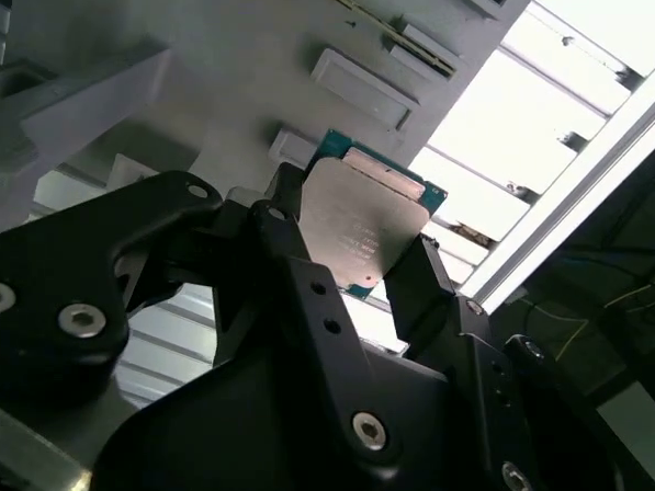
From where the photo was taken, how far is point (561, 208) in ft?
0.89

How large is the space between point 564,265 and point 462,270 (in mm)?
1098

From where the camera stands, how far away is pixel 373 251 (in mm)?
154

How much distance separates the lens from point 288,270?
8.9 centimetres

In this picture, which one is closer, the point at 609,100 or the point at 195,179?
the point at 195,179

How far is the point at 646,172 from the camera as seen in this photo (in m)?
1.06

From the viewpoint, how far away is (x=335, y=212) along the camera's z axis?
0.14 m

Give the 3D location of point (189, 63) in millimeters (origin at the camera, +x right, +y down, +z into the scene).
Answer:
(-71, -94, 222)

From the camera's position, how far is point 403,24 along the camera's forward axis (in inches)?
8.26

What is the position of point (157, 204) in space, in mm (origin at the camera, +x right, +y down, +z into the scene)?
(-37, -9, 94)

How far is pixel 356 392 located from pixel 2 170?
10.5 cm

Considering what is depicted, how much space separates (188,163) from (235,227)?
0.519 ft

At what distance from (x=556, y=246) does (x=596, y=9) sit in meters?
0.14

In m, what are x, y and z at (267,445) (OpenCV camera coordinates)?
(-0.009, 0.029, 0.064)

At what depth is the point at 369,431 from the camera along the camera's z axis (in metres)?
0.07

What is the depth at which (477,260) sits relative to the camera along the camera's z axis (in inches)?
11.64

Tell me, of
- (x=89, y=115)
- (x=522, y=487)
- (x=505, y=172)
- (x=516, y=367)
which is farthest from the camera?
(x=505, y=172)

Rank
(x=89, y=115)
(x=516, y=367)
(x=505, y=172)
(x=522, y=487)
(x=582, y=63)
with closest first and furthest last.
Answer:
(x=522, y=487), (x=516, y=367), (x=89, y=115), (x=582, y=63), (x=505, y=172)

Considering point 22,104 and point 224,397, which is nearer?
point 224,397

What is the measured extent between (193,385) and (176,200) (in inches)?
1.83

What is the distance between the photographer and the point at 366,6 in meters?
0.21

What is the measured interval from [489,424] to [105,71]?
0.587 ft

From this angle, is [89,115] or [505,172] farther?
[505,172]
